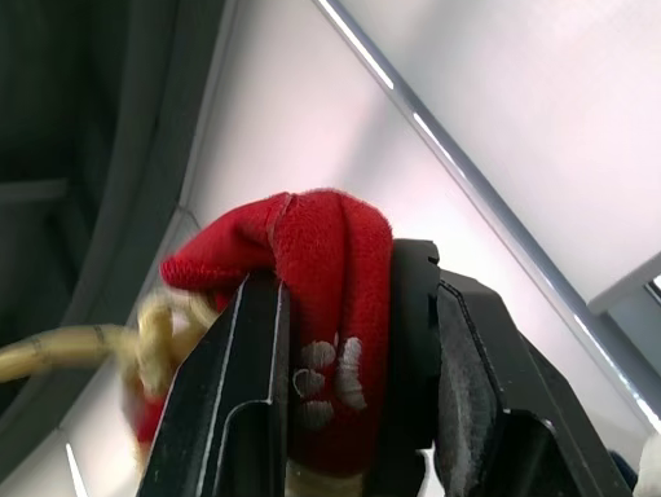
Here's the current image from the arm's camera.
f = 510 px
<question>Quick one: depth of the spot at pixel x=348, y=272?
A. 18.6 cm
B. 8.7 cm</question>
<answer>B.</answer>
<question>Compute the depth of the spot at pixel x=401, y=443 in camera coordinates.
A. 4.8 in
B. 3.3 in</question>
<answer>B.</answer>
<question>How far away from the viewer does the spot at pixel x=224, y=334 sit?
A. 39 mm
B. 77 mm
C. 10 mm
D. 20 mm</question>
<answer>B.</answer>
